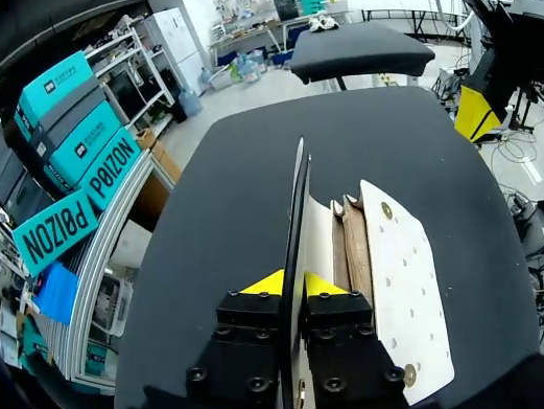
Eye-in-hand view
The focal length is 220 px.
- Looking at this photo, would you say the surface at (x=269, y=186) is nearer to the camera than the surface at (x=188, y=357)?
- nope
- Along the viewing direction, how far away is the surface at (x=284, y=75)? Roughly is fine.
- 305 centimeters
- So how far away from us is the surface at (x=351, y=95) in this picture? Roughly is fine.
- 53 centimeters
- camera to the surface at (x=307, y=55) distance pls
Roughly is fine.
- 92 centimeters
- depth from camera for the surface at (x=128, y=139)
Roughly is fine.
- 80 centimeters
